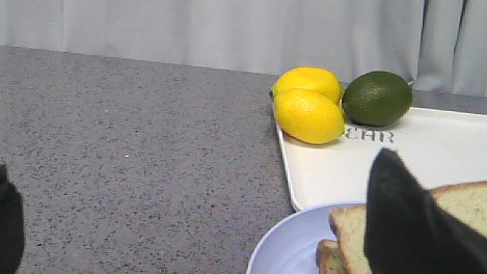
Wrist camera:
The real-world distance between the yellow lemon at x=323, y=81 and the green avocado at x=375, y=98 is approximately 6.3 centimetres.
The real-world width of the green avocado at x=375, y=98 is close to 8.0 centimetres.
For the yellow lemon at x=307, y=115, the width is 7.2 centimetres.
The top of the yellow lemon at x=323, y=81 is 6.1 centimetres above the table.
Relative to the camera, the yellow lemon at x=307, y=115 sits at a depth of 54.1 centimetres.
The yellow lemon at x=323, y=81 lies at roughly 59.0 centimetres from the camera.
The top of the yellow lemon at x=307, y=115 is 5.4 centimetres above the table.
